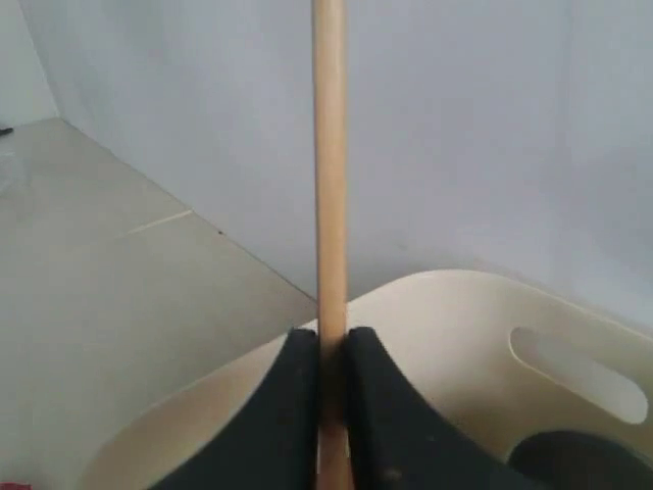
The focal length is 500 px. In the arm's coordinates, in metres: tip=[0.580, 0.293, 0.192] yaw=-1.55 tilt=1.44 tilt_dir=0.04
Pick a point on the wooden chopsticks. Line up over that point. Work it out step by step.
Wooden chopsticks: at (330, 153)
Going straight down, the gripper lands at: (331, 365)
Gap right in the picture ≈ 0.007 m
Gap up in the picture ≈ 0.007 m
Picture right, in the arm's axes = (cos(yaw), sin(yaw)) = (cos(-1.55), sin(-1.55)) = (0.021, -1.000)
Picture up, in the arm's axes = (-sin(yaw), cos(yaw)) = (1.000, 0.021)
Move = gap right × picture right + gap up × picture up = 0.007 × (0.021, -1.000) + 0.007 × (1.000, 0.021) = (0.007, -0.007) m
Target = tip + move = (0.580, 0.293) + (0.007, -0.007) = (0.587, 0.286) m
Distance to move = √(0.007² + (-0.007)²) = 0.010 m
Lined up already (within 0.02 m)? 0.010 < 0.02, so yes
